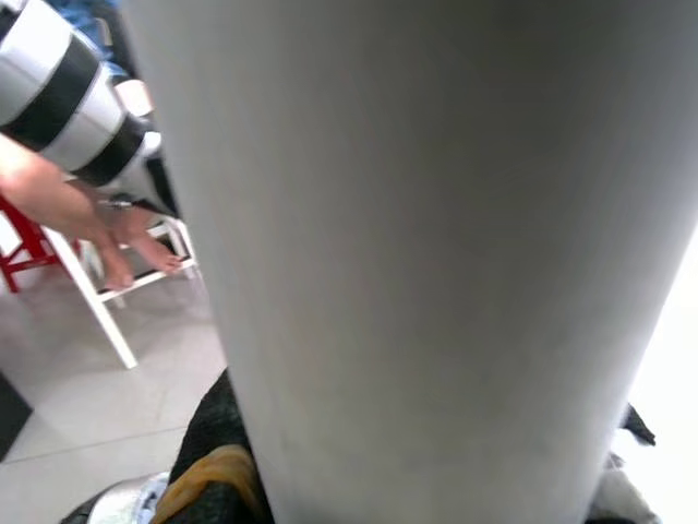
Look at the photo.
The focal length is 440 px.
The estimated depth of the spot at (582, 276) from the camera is 5 centimetres.
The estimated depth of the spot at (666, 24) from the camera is 4 centimetres.
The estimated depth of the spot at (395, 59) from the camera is 4 centimetres.
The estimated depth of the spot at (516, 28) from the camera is 4 centimetres.
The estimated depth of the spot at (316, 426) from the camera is 6 centimetres.
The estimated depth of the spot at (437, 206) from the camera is 4 centimetres.
